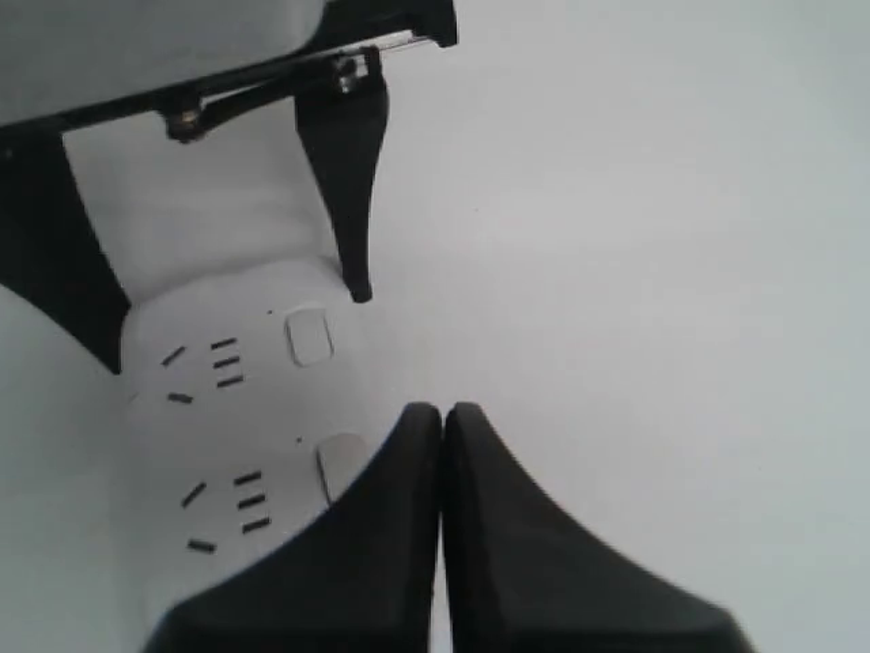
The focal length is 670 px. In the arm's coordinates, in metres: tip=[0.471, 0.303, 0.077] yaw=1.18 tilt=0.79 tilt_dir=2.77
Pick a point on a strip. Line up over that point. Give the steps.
Strip: pixel (216, 436)
Where the gripper would land: (436, 533)
Gap right in the picture ≈ -0.063 m
Gap up in the picture ≈ 0.024 m
Picture right, in the arm's axes = (cos(yaw), sin(yaw)) = (cos(1.18), sin(1.18)) = (0.381, 0.925)
Picture up, in the arm's axes = (-sin(yaw), cos(yaw)) = (-0.925, 0.381)
Move = gap right × picture right + gap up × picture up = -0.063 × (0.381, 0.925) + 0.024 × (-0.925, 0.381) = (-0.046, -0.049) m
New position = tip + move = (0.471, 0.303) + (-0.046, -0.049) = (0.425, 0.254) m
Distance to move = √((-0.046)² + (-0.049)²) = 0.067 m
Already lined up (within 0.02 m)? 0.067 ≥ 0.02, so no
